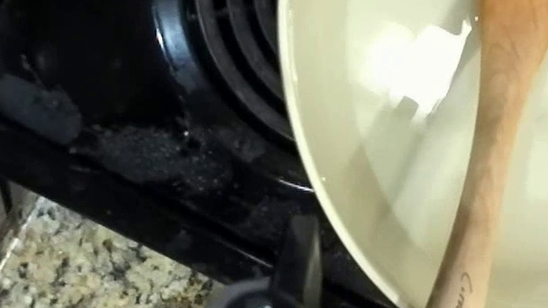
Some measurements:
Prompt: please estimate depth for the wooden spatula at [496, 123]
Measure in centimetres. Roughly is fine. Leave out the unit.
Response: 25

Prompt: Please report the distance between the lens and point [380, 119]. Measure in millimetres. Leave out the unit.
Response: 289

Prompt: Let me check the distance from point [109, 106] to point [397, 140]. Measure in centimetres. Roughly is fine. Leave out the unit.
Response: 12

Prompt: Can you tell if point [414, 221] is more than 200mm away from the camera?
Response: Yes.

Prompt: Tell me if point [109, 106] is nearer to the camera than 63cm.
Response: Yes.

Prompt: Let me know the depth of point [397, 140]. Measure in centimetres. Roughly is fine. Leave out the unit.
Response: 29

